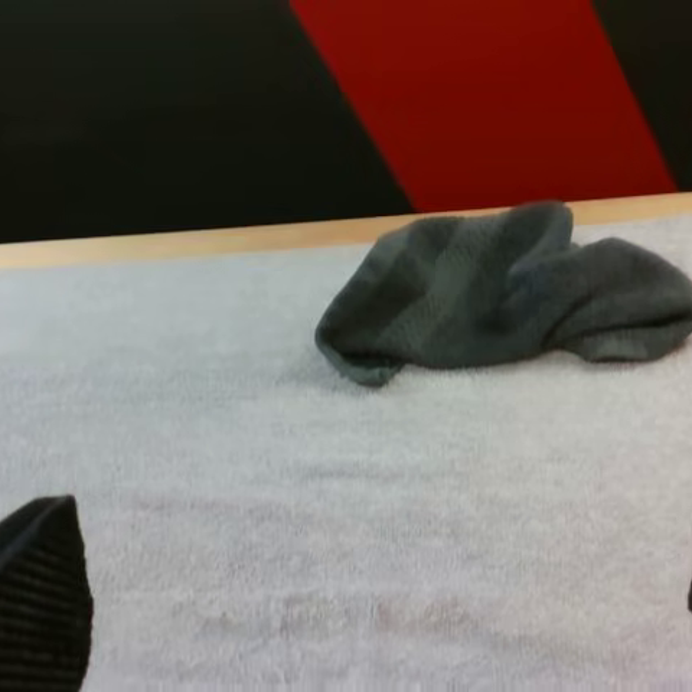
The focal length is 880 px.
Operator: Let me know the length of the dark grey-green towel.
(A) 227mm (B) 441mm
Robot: (A)
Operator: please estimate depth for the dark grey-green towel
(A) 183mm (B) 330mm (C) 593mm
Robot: (C)
